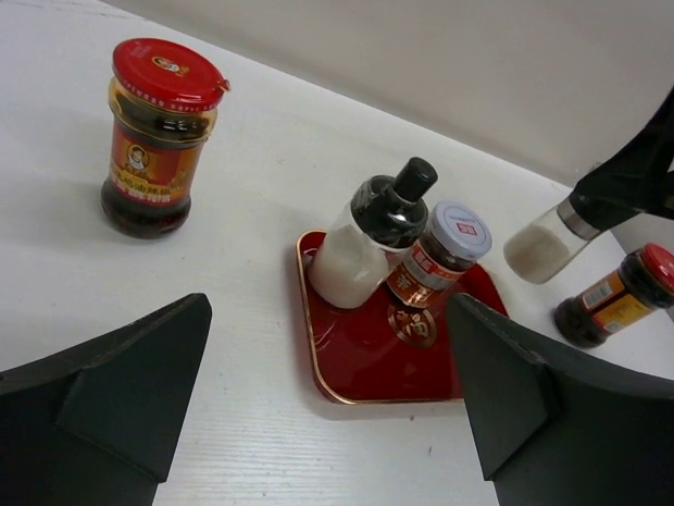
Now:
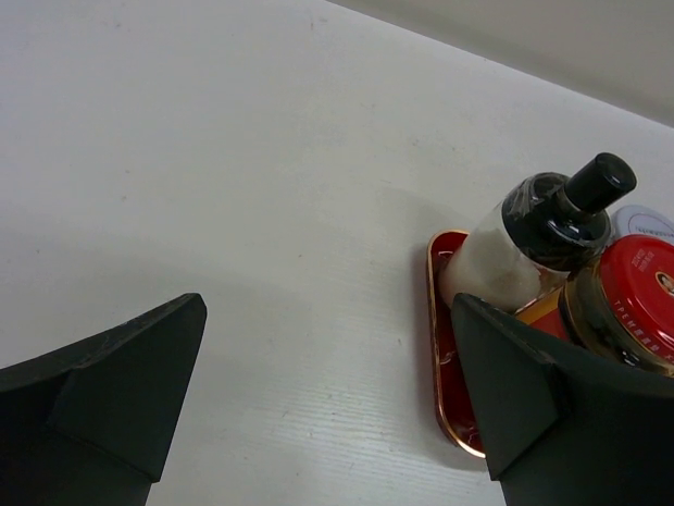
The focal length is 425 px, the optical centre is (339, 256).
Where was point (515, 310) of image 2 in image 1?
[370, 288]
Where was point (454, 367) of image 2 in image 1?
[329, 342]
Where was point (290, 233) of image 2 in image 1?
[172, 239]
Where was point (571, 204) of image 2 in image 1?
[398, 196]
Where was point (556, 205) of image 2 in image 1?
[388, 199]
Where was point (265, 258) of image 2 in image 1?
[150, 261]
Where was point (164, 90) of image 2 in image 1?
[30, 109]
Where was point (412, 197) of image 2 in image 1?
[281, 207]
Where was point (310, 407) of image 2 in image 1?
[203, 385]
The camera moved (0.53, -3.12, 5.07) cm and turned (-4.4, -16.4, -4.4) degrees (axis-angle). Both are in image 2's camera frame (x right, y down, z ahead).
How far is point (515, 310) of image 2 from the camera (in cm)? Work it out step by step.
Same point in image 1: (370, 288)
Lens distortion: small
Corrected for the turn = (370, 288) rotated by (4.4, 16.4, 4.4) degrees = (497, 263)
Disparity in y = 263 − 310 = -47 px
Pixels from centre = 263 − 256 = 7 px
Depth = (focal length × move down − pixels from centre × move ahead) ÷ disparity = (425 × (-3.12) − 7 × 5.07) ÷ (-47) = (-1326 − 35.49) ÷ (-47) = -1361.49 ÷ (-47) = 29.0 cm
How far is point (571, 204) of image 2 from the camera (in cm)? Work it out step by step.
Same point in image 1: (398, 196)
Lens distortion: small
Corrected for the turn = (398, 196) rotated by (4.4, 16.4, 4.4) degrees = (539, 165)
Disparity in y = 165 − 204 = -39 px
Pixels from centre = 165 − 256 = -91 px
Depth = (focal length × move down − pixels from centre × move ahead) ÷ disparity = (425 × (-3.12) − (-91) × 5.07) ÷ (-39) = (-1326 − (-461.37)) ÷ (-39) = -864.63 ÷ (-39) = 22.2 cm
